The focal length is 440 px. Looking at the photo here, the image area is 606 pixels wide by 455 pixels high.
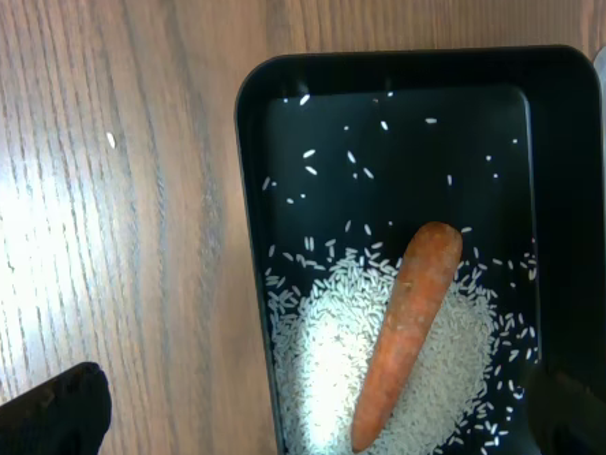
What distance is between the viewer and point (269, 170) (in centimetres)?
22.5

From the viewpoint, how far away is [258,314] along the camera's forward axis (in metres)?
0.232

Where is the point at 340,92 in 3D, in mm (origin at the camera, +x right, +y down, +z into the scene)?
(19, -69, 228)

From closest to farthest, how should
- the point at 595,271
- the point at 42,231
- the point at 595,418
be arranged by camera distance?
the point at 595,418, the point at 42,231, the point at 595,271

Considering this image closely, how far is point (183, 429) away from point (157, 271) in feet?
0.276

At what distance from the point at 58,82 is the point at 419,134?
0.180m

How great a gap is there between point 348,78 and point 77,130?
13.1cm

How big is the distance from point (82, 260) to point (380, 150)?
15.9 cm

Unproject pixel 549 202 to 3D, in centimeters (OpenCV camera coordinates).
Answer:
(14.4, -1.4, 25.4)

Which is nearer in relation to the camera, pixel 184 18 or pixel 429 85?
pixel 184 18

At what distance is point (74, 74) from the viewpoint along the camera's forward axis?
204 mm

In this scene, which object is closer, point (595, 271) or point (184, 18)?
point (184, 18)

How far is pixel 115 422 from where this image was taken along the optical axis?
0.727 ft

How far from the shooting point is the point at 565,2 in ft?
0.864

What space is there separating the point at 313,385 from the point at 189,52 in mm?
183

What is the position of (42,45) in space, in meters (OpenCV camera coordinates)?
(-0.117, -0.082, 0.200)

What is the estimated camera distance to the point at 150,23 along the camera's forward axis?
21.0cm

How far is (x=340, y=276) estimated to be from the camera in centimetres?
23.8

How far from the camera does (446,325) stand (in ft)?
0.840

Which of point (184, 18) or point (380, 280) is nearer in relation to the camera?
point (184, 18)

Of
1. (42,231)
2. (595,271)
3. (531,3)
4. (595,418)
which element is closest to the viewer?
(595,418)

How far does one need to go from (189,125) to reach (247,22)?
59 mm

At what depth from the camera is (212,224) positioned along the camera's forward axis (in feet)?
0.735
